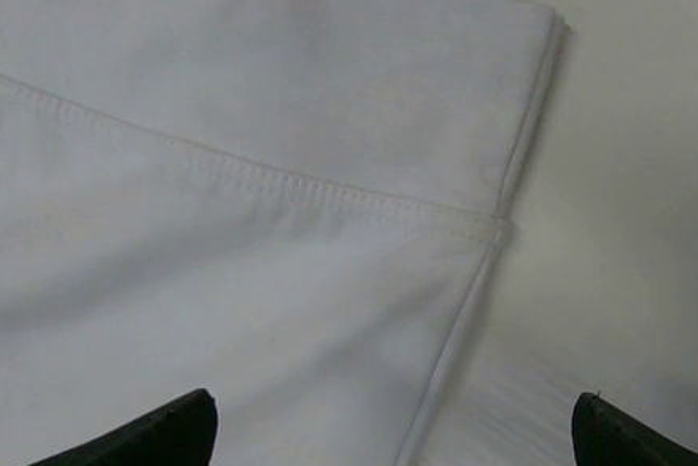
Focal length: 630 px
Q: How far do I need to slide sideways to line up with the fabric at 217,169 (inches)? Answer in a sentence.
A: The arm's lateral step to align the jaws with the fabric at 217,169 is 2.5 inches to the left.
Q: Given the gripper's current pointing direction, how far ahead of the fingertips is the fabric at 217,169 (inches)? Answer in a sentence.
A: The approach-axis offset between the TCP and the fabric at 217,169 is 3.7 inches.
